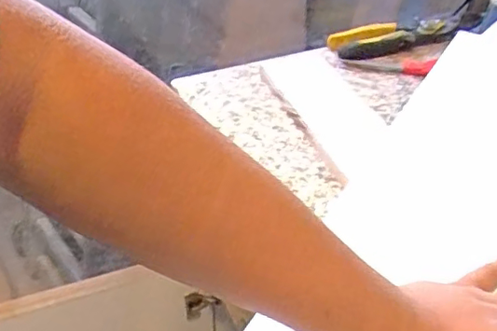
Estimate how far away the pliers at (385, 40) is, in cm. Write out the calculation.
Edge pixels: (328, 47), (459, 21)
True size across the line of sight ≈ 18.1 cm
Size in pixels = √((459 − 328)² + (47 − 21)²) = 134 px
Focal length ≈ 580 px
Distance = focal length × true size / size in pixels = 580 × 18.1 / 134 = 78.3 cm
